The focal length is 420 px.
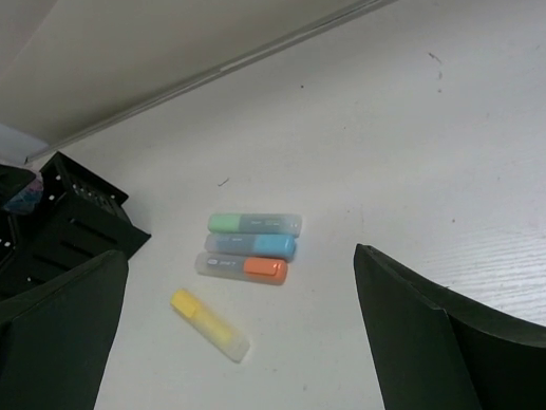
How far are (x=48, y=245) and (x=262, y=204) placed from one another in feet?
0.850

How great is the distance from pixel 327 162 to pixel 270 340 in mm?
206

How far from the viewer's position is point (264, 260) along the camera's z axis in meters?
0.444

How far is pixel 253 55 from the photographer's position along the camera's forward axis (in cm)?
64.5

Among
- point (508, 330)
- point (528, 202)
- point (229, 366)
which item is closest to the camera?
point (508, 330)

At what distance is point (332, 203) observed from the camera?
45.4 centimetres

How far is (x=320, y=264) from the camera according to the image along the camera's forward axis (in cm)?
42.9

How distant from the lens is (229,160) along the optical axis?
1.838 feet

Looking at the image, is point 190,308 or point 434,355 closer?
point 434,355

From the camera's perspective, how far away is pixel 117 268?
139mm

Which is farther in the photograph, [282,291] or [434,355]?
[282,291]

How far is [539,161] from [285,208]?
0.248 metres

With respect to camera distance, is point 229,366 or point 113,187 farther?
point 113,187

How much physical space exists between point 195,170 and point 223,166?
0.047 m

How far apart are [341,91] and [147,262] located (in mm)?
333

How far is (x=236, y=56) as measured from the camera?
0.679 meters

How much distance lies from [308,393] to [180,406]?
0.479 ft

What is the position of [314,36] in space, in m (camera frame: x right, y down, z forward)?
(0.058, -0.240, 0.595)

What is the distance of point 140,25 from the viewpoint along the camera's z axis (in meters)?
0.619

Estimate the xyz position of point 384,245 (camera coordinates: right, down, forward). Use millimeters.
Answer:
(107, 39, 406)

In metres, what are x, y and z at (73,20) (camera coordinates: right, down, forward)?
(-0.300, -0.277, 0.607)

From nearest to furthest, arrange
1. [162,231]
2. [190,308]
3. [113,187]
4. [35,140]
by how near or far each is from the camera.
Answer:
[190,308] < [162,231] < [113,187] < [35,140]

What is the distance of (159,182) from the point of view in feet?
1.996
